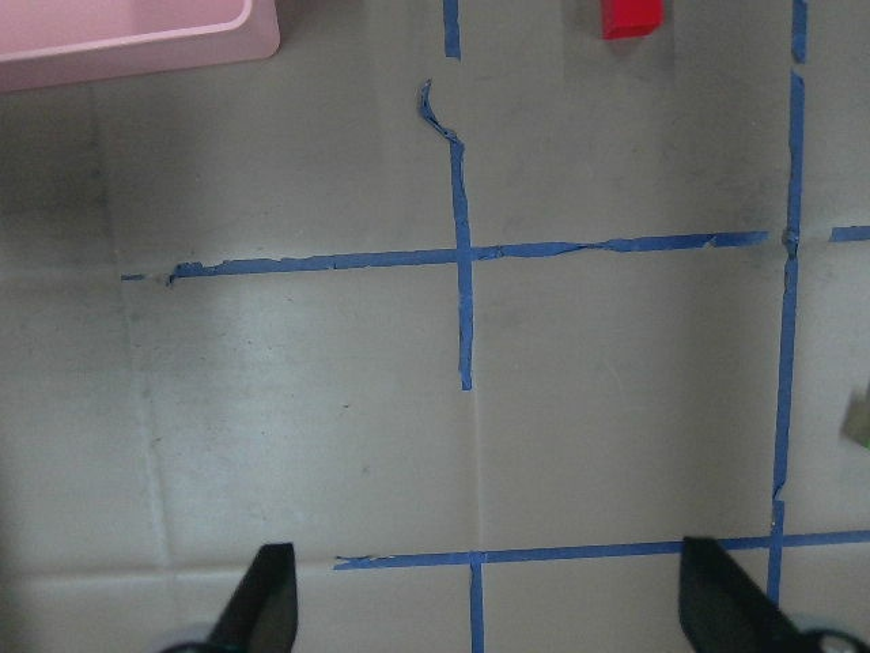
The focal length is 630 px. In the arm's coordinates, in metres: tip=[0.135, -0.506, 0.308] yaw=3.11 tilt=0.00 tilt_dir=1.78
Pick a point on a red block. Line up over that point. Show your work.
Red block: at (632, 23)
Spot straight below the gripper: (454, 355)
Offset right in the image: about 0.117 m
Offset up in the image: about 0.219 m
Image right, in the arm's axes = (cos(yaw), sin(yaw)) = (cos(3.11), sin(3.11)) = (-1.000, 0.032)
Image up, in the arm's axes = (-sin(yaw), cos(yaw)) = (-0.032, -1.000)
Move = offset right * image right + offset up * image up = 0.117 * (-1.000, 0.032) + 0.219 * (-0.032, -1.000) = (-0.124, -0.215) m
New position = tip + move = (0.135, -0.506) + (-0.124, -0.215) = (0.011, -0.721) m
Length of the move = sqrt((-0.124)^2 + (-0.215)^2) = 0.248 m
Lined up already (within 0.02 m)? 0.248 >= 0.02, so no
